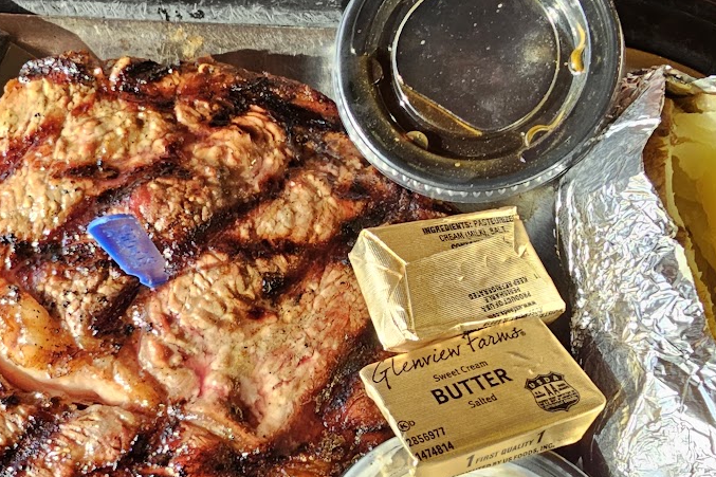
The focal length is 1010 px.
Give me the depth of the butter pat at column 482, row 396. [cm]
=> 20.6
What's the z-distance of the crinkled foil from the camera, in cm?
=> 20.1
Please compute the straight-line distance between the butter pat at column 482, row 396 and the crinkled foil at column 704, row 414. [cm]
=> 4.4
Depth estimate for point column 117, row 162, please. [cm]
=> 21.9
